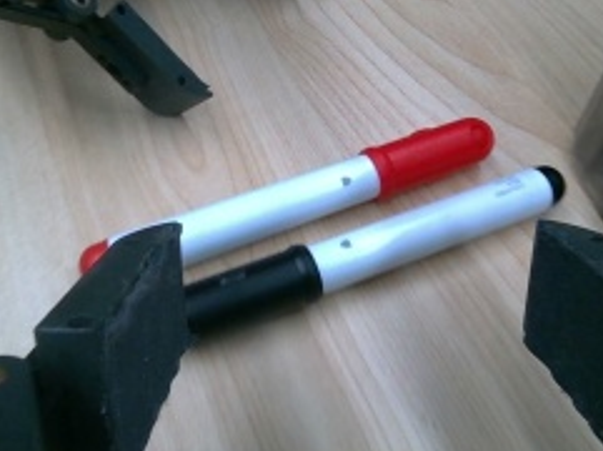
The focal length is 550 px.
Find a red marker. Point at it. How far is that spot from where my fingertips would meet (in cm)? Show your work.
Where the fingertips would meet: at (352, 250), depth ≈ 11.2 cm
Red marker: at (401, 164), depth ≈ 16.9 cm
Ahead = object depth - fingertip depth = 16.9 - 11.2 = 5.7 cm
Right of the fingertips ≈ 2.0 cm
Down from the fingertips ≈ -2.3 cm
Straight-line distance = √(ahead² + right² + down²) = √(5.7² + 2.0² + (-2.3)²) = 6.5 cm
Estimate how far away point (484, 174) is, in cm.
18.9
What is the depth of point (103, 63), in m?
0.170
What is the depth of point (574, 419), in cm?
14.6
